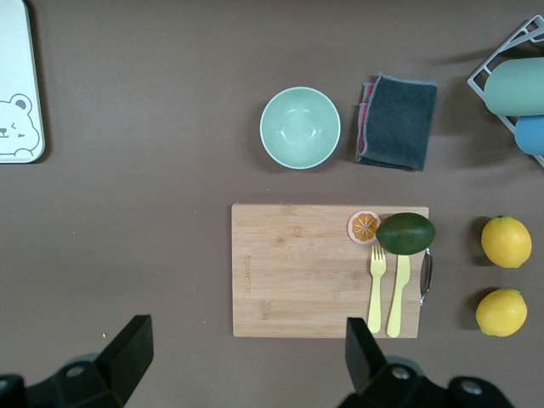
### can u tell if the cutting board at (303, 280) is left or right of gripper
Reply in plain English.
I'm going with right.

### How far in front of the tool tip does the cutting board at (303, 280) sit along the gripper's axis, ignoring sideways offset? Reply in plain English.
0.394 m forward.

